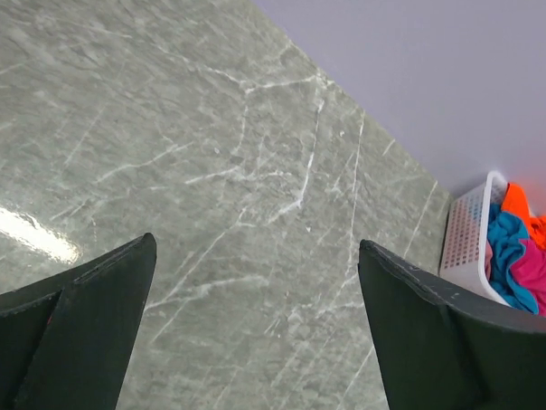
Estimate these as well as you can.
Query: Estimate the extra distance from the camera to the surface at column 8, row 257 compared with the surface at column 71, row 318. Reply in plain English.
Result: Measured from the camera, the surface at column 8, row 257 sits behind the surface at column 71, row 318 by 230 mm.
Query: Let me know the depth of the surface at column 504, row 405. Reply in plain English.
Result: Seen from the camera, the surface at column 504, row 405 lies at a depth of 61 mm.
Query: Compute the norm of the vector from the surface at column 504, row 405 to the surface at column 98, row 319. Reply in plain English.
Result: The surface at column 98, row 319 lies at a distance from the surface at column 504, row 405 of about 99 mm.
